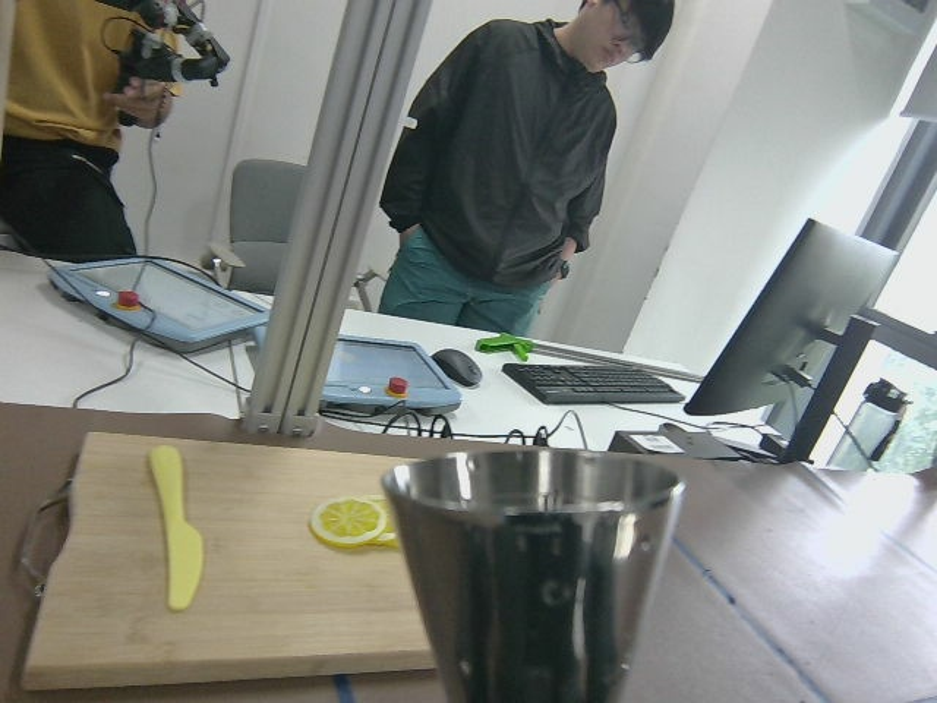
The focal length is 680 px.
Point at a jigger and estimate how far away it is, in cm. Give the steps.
Location: (535, 582)
Edges: (410, 576), (658, 576)
Apparent size = 658 - 410 = 248 px
Physical size ≈ 7.8 cm
Depth = focal length · physical size / apparent size = 680 · 7.8 / 248 = 21.4 cm
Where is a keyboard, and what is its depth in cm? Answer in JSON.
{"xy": [561, 384], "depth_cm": 132.5}
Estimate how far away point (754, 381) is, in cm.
110.4
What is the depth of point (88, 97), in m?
1.38
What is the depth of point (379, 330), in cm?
133.4
